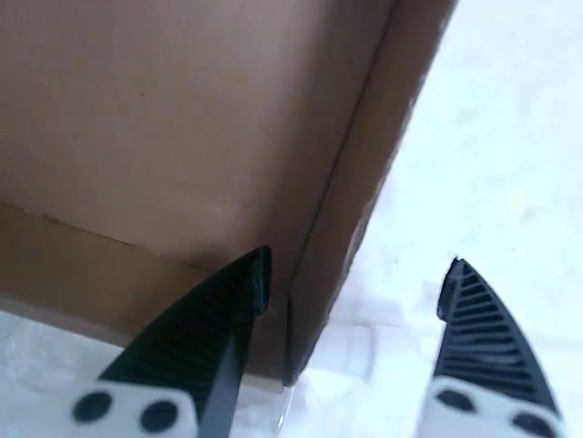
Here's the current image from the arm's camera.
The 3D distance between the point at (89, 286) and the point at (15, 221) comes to 0.042 m.
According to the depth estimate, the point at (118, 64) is 0.141 m from the camera.
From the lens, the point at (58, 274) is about 0.132 m away.
